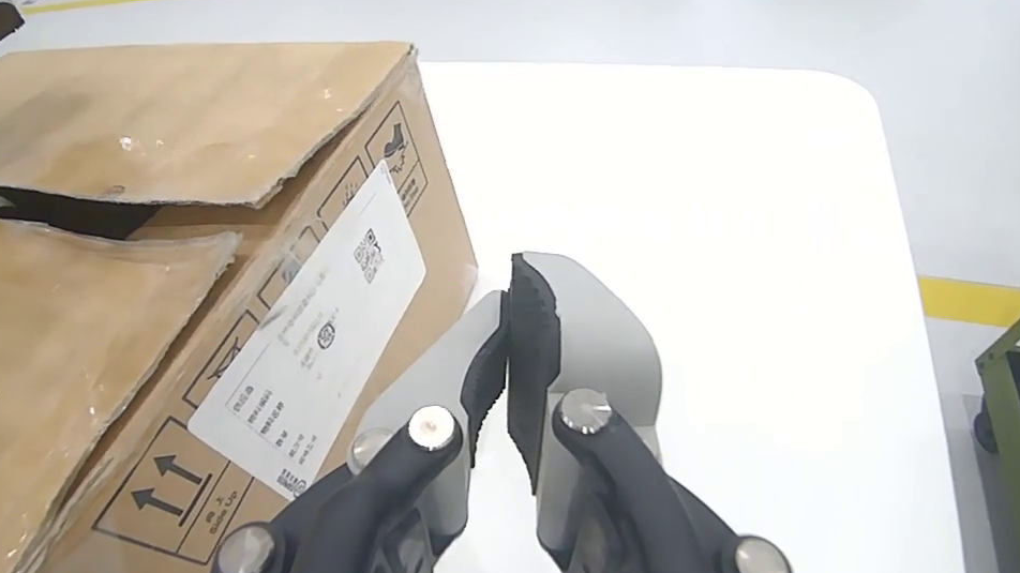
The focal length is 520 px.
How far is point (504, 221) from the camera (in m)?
0.382
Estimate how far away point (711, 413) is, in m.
0.273
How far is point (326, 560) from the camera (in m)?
0.065
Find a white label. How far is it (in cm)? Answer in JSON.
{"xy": [319, 349], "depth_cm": 20.1}
